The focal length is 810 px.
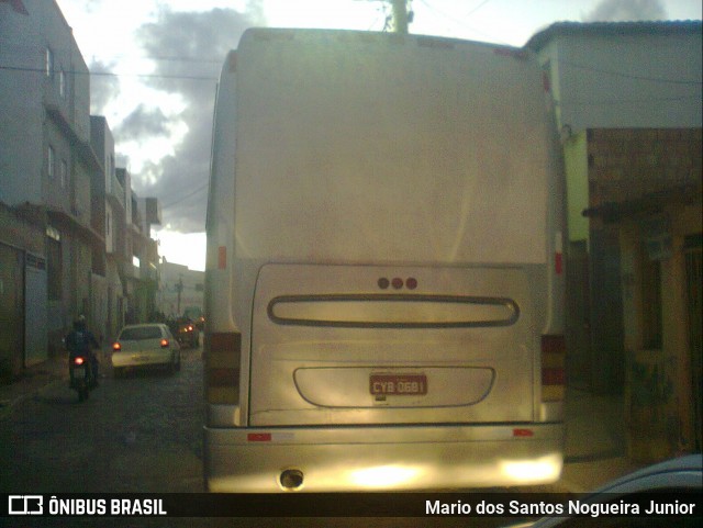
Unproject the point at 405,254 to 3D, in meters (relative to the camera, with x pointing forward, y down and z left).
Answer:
(5.43, -0.07, -0.36)

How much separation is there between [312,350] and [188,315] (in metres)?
42.6

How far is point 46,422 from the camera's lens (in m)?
13.3

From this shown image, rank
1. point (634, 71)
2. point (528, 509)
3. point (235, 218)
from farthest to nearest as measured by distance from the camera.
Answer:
point (634, 71), point (528, 509), point (235, 218)

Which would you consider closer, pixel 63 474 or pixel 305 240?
pixel 305 240

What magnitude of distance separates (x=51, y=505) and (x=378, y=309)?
353 cm

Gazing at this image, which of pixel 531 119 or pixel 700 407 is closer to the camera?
pixel 531 119

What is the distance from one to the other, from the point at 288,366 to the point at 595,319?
11.2m

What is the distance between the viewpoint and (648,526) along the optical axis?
2564mm

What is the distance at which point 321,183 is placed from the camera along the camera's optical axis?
212 inches

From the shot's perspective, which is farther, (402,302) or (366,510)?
(366,510)

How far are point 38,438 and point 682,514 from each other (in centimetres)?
1072

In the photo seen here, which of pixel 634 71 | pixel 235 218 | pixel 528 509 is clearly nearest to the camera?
pixel 235 218

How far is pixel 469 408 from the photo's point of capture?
546 centimetres

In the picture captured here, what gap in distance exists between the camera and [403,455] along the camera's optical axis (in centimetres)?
532

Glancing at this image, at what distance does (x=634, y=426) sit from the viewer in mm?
9164

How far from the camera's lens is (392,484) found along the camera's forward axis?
5.33 metres

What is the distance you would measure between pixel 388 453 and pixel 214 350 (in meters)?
1.32

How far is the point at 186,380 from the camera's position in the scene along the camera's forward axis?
20.7 m

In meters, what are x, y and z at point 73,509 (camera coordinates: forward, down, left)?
(6.73, 2.04, 2.31)

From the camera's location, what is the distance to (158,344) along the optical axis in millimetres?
21828

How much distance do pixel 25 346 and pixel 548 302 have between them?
1911cm

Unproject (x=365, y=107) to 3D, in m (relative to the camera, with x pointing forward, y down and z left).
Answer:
(5.54, -1.07, -0.09)
